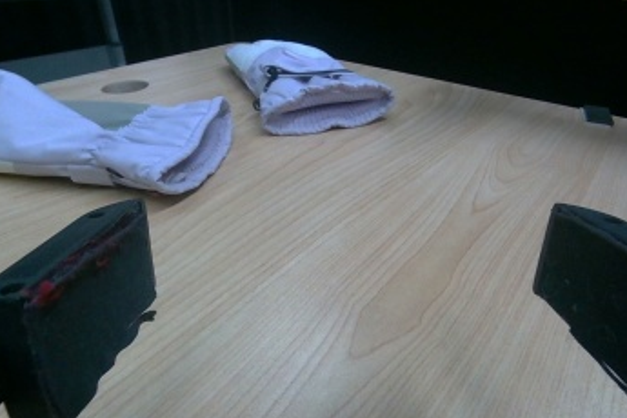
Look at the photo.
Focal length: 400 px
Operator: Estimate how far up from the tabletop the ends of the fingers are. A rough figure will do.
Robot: 64 millimetres
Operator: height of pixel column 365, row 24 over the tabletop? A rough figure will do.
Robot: 30 millimetres
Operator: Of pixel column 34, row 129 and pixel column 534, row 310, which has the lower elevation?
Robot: pixel column 534, row 310
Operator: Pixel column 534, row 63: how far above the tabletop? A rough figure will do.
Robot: 21 millimetres
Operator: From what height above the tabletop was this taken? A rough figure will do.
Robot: 132 millimetres
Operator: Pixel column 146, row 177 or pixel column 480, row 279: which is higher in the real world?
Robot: pixel column 146, row 177
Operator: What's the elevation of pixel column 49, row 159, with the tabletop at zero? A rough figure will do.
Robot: 22 millimetres
